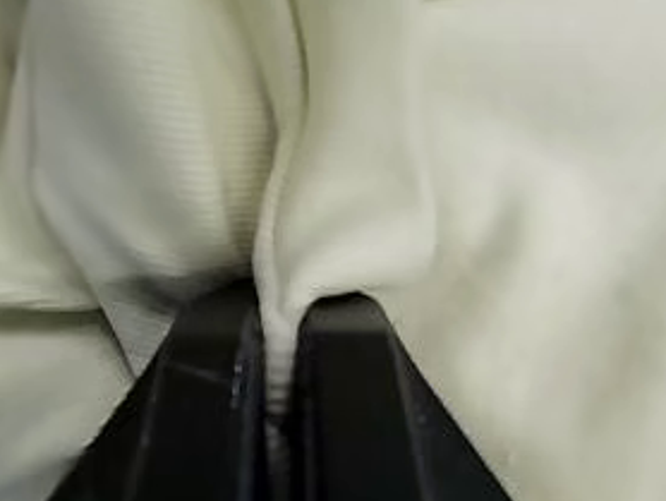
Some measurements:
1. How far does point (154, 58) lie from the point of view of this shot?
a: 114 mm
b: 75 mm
b
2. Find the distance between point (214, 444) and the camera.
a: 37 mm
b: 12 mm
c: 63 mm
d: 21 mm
c
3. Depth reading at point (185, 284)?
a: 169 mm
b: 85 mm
b
